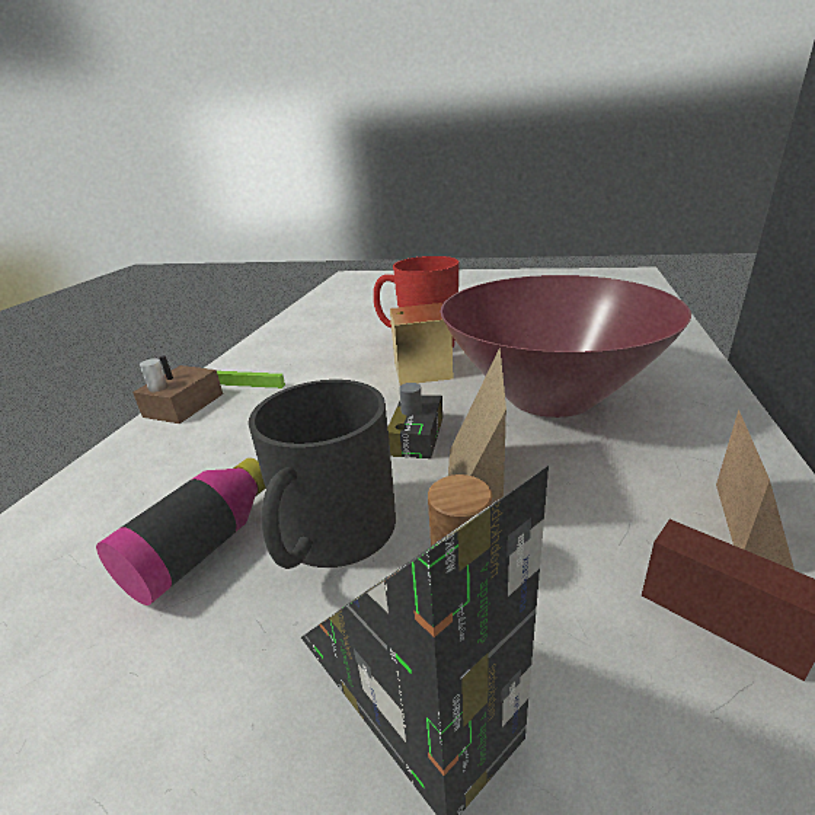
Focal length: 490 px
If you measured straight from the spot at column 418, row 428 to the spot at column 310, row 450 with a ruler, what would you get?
approximately 170 millimetres
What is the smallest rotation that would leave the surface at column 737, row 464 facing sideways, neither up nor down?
approximately 0 deg
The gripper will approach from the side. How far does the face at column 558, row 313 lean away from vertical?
approximately 35 deg
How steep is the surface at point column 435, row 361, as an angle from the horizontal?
approximately 90 deg
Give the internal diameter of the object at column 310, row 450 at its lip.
approximately 85 millimetres
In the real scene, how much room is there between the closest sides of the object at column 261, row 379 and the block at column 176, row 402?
approximately 19 millimetres
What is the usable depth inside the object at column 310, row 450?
approximately 100 millimetres
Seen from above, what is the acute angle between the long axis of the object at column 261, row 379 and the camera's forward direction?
approximately 74 deg
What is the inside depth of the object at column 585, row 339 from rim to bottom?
approximately 101 millimetres
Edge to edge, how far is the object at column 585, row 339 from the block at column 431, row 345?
approximately 12 millimetres
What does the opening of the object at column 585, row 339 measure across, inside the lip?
approximately 233 millimetres
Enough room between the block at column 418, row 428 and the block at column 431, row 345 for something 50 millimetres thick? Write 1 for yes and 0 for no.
1
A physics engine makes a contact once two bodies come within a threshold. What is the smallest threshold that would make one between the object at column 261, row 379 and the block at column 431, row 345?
approximately 142 millimetres
